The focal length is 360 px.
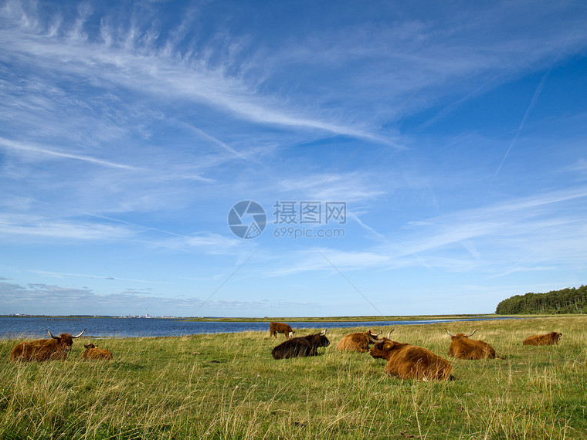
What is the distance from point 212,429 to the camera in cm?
399

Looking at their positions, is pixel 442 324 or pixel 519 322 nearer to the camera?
pixel 519 322

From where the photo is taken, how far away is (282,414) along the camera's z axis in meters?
5.07

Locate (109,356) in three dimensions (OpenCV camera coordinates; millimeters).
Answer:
(-5323, 3958, 10288)

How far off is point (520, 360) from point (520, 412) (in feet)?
22.1

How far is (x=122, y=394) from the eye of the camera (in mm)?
5483

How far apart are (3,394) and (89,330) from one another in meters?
65.5

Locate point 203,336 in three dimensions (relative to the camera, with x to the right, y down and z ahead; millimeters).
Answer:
(-5693, 7436, 22603)

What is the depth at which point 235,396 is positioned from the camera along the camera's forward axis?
6253 mm

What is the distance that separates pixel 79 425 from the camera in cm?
396

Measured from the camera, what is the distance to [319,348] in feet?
49.0

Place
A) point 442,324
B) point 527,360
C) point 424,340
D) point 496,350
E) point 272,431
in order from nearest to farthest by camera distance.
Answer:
point 272,431, point 527,360, point 496,350, point 424,340, point 442,324

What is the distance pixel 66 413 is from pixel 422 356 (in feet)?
21.7

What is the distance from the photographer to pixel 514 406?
4.79 meters

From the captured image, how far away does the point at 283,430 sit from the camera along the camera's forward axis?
13.0 ft

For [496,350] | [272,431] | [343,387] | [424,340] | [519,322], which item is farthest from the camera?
[519,322]

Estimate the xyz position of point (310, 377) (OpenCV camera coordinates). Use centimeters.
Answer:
(38, 351, 801)

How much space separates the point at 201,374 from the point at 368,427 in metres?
4.84

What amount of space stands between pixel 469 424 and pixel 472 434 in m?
0.58

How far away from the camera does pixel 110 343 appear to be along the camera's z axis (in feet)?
54.0

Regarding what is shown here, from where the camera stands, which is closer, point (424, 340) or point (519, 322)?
point (424, 340)

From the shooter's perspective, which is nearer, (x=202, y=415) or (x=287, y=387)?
(x=202, y=415)

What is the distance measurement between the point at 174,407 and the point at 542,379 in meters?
6.53
